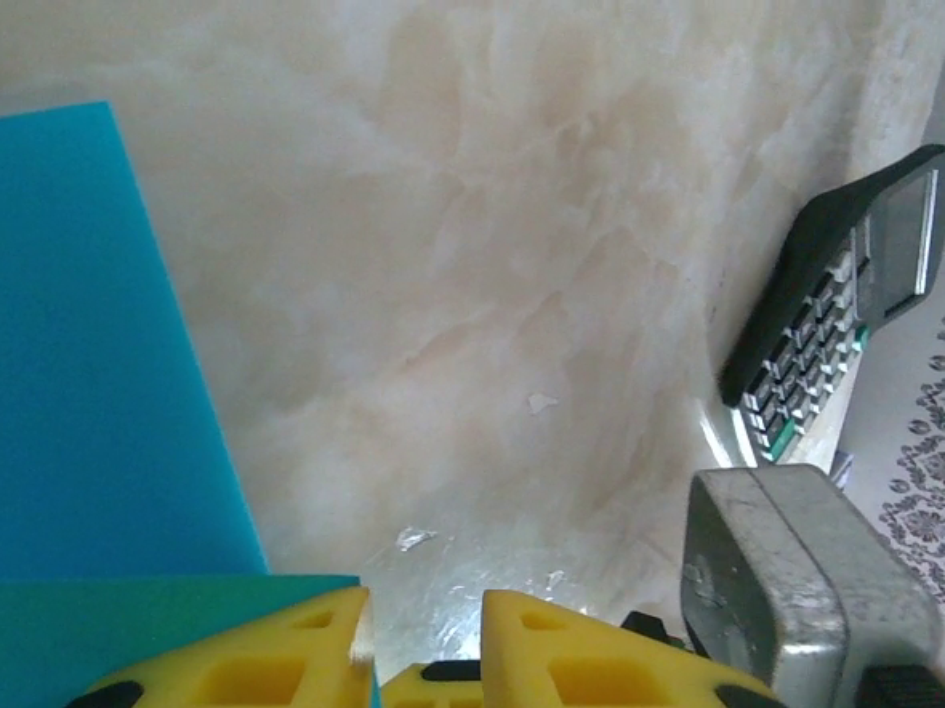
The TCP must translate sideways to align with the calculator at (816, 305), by 17.0 centimeters right.
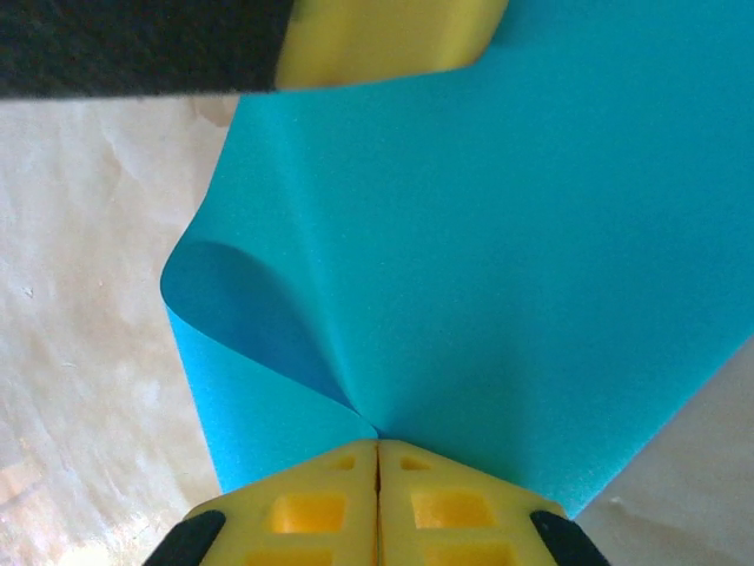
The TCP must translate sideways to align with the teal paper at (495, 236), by 1.9 centimeters right.
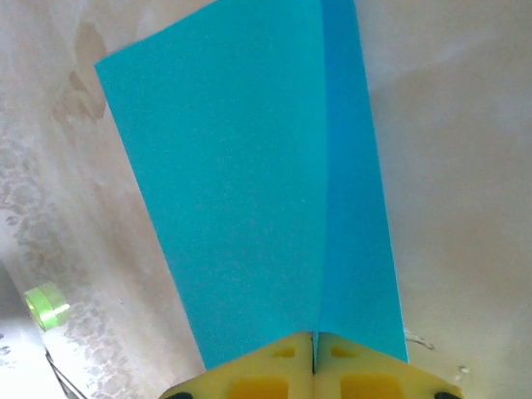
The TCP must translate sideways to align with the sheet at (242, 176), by 1.7 centimeters left.
